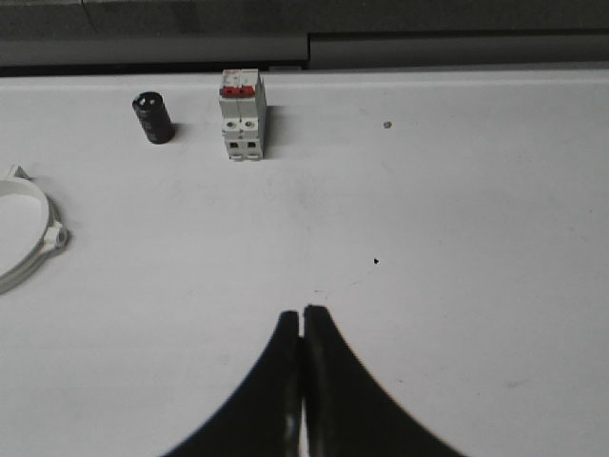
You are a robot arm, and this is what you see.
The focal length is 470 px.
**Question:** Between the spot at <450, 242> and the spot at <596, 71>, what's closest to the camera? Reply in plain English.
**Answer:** The spot at <450, 242>, by the look of it.

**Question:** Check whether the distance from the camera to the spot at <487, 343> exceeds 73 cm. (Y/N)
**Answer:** N

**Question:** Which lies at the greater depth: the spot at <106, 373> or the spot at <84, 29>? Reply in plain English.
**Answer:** The spot at <84, 29> lies farther out.

